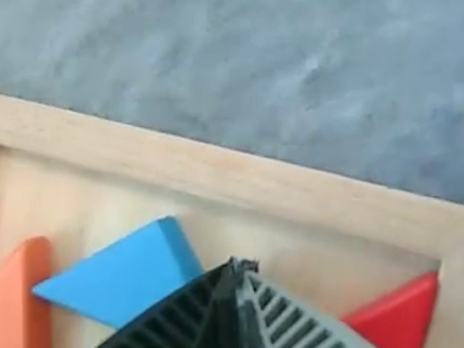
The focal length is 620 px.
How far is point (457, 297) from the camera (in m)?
0.12
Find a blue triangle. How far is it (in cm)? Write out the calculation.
Position in the image: (123, 274)
Opposite edges: (71, 310), (188, 243)
Apparent size = √((188 − 71)² + (310 − 243)²) = 135 px
True size ≈ 3.3 cm
Distance = focal length × true size ÷ apparent size = 620 × 3.3 ÷ 135 = 15.2 cm
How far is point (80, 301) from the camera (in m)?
0.15
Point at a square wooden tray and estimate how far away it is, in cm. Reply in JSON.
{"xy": [228, 169], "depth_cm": 14.0}
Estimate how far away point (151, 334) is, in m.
0.10
